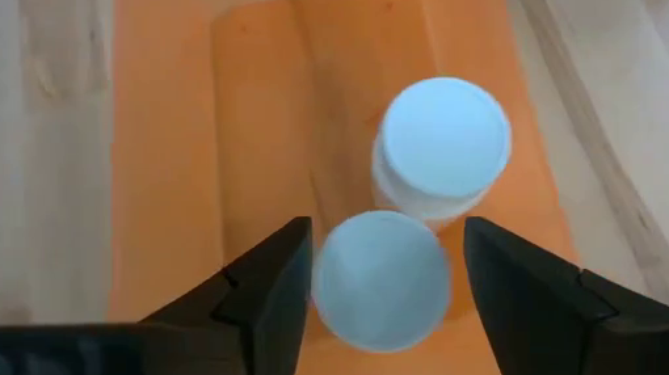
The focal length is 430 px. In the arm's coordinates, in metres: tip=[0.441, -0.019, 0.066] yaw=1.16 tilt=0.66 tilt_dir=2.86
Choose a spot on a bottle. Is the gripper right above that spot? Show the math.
Bottle: pixel (382, 279)
Going straight down, the gripper lands at: (398, 241)
Error right in the picture ≈ -0.004 m
Error up in the picture ≈ -0.009 m
Picture right, in the arm's axes = (cos(yaw), sin(yaw)) = (cos(1.16), sin(1.16)) = (0.399, 0.917)
Picture up, in the arm's axes = (-sin(yaw), cos(yaw)) = (-0.917, 0.399)
Move = error right · picture right + error up · picture up = -0.004 · (0.399, 0.917) + (-0.009) · (-0.917, 0.399) = (0.007, -0.007) m
New position = tip + move = (0.441, -0.019) + (0.007, -0.007) = (0.448, -0.026) m
Length of the move = √(0.007² + (-0.007)²) = 0.010 m
Lined up (within 0.02 m)? 0.010 < 0.02, so yes
